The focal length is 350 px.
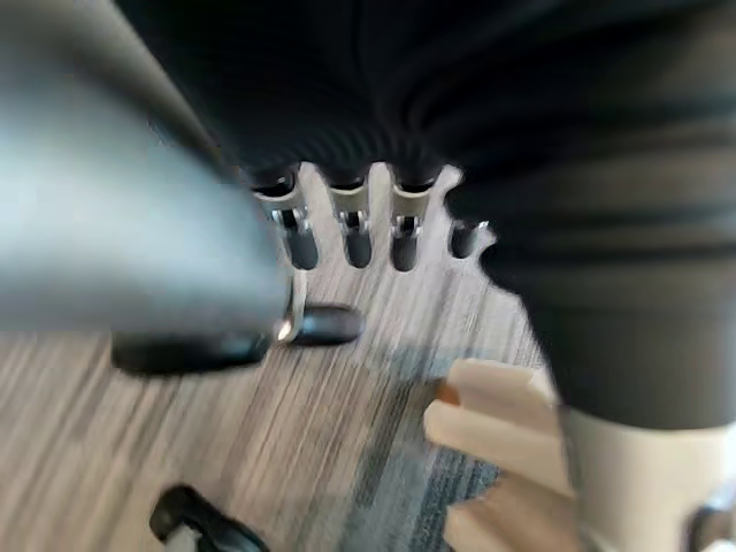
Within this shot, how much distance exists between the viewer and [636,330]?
61 mm

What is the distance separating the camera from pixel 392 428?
0.577 m

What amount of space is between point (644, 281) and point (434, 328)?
55.0cm

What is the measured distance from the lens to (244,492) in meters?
0.550

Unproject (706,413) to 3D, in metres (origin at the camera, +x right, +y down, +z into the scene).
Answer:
(0.059, 0.023, 0.063)

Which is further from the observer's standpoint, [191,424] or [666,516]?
[191,424]

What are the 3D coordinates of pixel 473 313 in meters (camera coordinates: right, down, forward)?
(0.167, 0.046, 0.607)

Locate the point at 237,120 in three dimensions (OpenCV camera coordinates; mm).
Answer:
(-32, -38, 80)

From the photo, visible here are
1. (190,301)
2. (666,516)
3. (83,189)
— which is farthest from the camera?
(190,301)

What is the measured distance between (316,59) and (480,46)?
1.10 inches

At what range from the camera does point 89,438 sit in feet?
1.747

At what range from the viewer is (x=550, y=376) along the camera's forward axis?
0.080 meters

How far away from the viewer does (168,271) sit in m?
0.150

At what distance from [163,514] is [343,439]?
0.277 meters

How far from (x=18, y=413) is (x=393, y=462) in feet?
1.918

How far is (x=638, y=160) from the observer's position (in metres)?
0.050

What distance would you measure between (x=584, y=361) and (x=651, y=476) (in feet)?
0.092

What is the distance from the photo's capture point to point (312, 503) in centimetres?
55.9

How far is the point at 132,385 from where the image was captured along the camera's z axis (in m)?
0.547

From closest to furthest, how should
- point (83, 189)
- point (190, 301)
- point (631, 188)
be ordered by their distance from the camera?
point (631, 188) < point (83, 189) < point (190, 301)

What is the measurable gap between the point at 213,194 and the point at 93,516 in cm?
64.4

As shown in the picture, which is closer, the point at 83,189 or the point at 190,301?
the point at 83,189

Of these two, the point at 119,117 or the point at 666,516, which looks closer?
the point at 666,516
